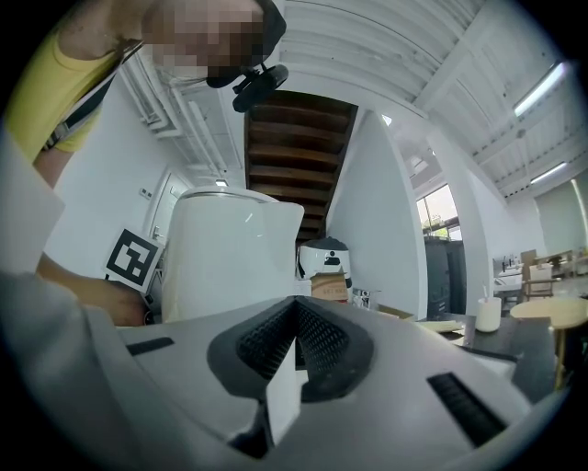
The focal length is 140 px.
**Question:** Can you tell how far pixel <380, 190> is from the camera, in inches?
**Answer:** Maybe 44.2 inches.

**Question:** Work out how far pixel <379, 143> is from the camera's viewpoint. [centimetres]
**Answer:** 108.9 centimetres from the camera.

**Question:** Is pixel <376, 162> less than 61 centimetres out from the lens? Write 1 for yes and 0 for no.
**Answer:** 0

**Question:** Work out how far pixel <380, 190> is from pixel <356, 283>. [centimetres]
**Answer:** Looks like 98.7 centimetres.

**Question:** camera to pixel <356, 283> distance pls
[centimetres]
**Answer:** The depth is 139.8 centimetres.

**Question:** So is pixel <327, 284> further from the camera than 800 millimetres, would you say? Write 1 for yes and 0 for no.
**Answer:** 1

